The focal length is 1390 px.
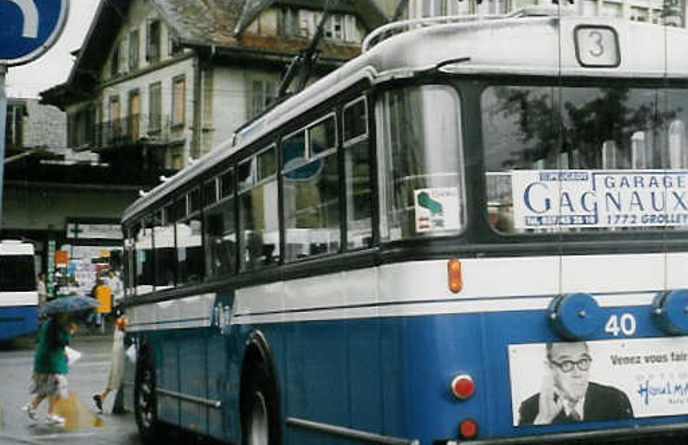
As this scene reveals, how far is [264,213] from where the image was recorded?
971 cm

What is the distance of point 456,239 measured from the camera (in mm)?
7082

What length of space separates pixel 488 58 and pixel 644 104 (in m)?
0.91

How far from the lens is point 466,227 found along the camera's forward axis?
280 inches

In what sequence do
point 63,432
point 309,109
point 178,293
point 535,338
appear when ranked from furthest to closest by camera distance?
point 63,432 → point 178,293 → point 309,109 → point 535,338

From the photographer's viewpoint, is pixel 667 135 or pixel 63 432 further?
pixel 63 432

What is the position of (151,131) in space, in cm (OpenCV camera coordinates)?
(-179, -85, 1313)

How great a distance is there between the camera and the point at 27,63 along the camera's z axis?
7.65m

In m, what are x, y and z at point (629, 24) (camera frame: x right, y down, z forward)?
(1.56, -1.08, 7.54)

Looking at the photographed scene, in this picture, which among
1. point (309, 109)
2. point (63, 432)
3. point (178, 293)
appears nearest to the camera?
point (309, 109)

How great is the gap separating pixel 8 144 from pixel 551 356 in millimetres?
4965

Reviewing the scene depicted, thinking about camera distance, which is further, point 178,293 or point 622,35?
point 178,293

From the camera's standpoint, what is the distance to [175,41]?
13098 mm

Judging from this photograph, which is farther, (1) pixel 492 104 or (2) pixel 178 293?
(2) pixel 178 293

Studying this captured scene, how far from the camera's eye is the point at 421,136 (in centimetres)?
720

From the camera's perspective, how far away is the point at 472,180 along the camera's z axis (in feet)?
23.5

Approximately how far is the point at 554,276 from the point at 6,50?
3.12 metres

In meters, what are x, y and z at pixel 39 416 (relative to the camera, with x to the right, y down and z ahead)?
(-3.79, 2.41, 17.79)

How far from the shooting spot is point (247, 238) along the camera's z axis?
400 inches

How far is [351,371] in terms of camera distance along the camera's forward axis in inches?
305

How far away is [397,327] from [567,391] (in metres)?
0.94

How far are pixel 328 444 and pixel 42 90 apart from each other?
297cm

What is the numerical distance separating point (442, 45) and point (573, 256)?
1.30 metres
